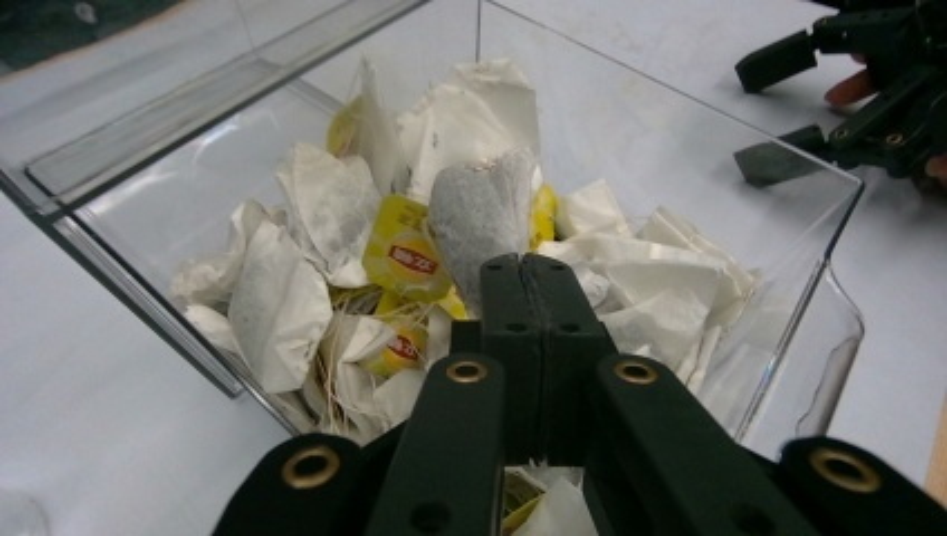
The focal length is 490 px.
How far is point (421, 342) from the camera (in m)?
0.147
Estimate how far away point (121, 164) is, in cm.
11.2
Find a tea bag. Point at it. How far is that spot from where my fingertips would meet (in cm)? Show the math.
Where the fingertips would meet: pixel (515, 300), depth ≈ 11.4 cm
Tea bag: pixel (280, 309), depth ≈ 14.7 cm
Forward = object depth - fingertip depth = 14.7 - 11.4 = 3.3 cm
Right of the fingertips ≈ -6.8 cm
Down from the fingertips ≈ 0.5 cm
Distance = √(forward² + right² + down²) = √(3.3² + (-6.8)² + 0.5²) = 7.6 cm
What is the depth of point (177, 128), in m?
0.119
